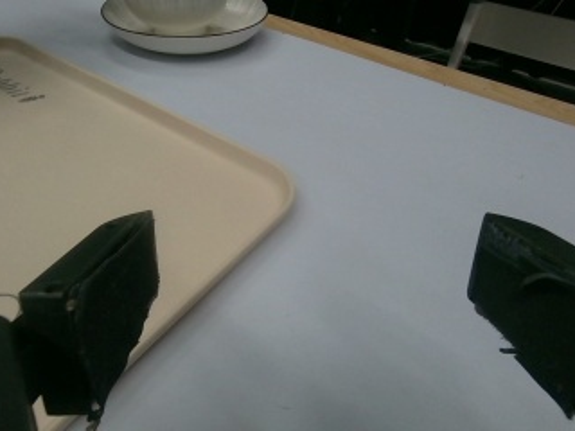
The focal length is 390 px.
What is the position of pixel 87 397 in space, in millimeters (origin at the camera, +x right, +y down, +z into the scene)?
(-34, 31, 65)

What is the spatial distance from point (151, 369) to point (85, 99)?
253 mm

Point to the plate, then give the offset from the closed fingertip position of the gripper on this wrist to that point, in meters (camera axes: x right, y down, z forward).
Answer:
(182,35), offset (-0.114, -0.193, 0.286)

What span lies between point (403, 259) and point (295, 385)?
100mm

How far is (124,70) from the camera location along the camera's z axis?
1.234 feet

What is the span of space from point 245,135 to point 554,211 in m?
0.229

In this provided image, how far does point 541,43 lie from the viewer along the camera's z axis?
59.54 inches

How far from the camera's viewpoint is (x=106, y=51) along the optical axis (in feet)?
1.332

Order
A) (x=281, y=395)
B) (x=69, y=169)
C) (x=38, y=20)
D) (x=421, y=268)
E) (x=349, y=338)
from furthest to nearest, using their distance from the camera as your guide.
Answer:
(x=38, y=20) → (x=69, y=169) → (x=421, y=268) → (x=349, y=338) → (x=281, y=395)

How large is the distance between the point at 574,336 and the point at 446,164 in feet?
0.834

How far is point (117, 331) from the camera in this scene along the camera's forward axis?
0.072 m

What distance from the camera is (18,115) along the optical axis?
1.002ft

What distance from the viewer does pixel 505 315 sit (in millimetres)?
82

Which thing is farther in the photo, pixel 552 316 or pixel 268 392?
pixel 268 392

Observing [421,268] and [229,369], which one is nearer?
[229,369]

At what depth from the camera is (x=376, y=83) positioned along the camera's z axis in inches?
15.37

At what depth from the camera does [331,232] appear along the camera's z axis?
0.243 m

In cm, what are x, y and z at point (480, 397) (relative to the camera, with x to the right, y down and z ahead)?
(8.7, 8.2, 17.8)
